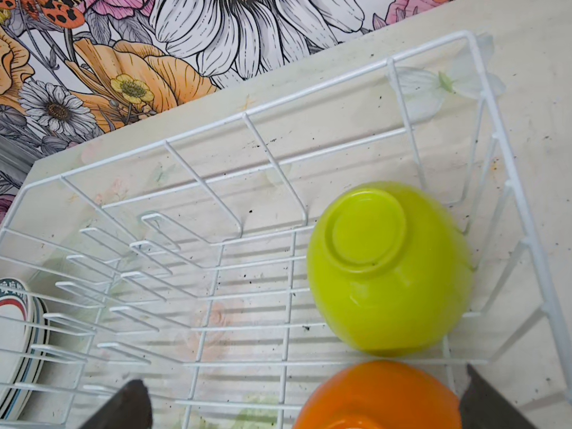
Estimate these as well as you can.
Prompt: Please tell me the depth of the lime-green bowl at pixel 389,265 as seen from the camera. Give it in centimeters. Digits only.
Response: 20

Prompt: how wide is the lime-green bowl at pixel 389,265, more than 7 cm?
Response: yes

